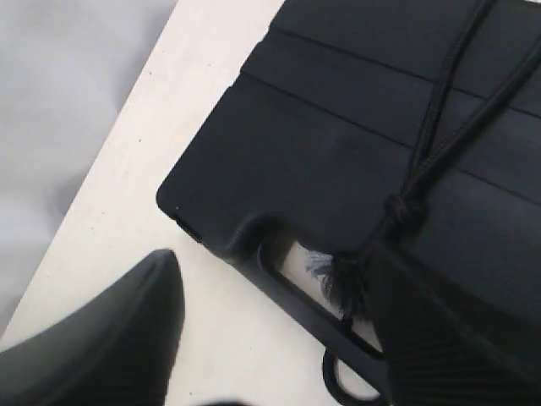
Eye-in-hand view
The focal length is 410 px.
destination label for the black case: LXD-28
Q: How far is the spot located at (x=338, y=143) beyond where the jaws currently end, along the gripper axis? No need to be exact. Answer in a sentence.
A: For the fingertips to be even with the spot located at (x=338, y=143), the arm must advance 13 centimetres.
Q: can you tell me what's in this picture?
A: a black, grooved case-like object with a handle opening and a knotted black cord lies on a pale surface, with dark blurry gripper fingers in front and some whitish material off to the left.
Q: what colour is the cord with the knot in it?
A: black
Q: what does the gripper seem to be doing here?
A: reaching for a black case or its cord
Q: The spot located at (x=338, y=143) - right of the hand or not? Yes or no?
A: yes
Q: Tell me the up/down offset of the spot located at (x=338, y=143) relative to the end effector's line of sight in the wrist image. No need to be exact. Answer in a sentence.
A: In the end effector's frame, the spot located at (x=338, y=143)'s up/down displacement from the approach line is 1 centimetre up.
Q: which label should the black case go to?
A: LXD-28
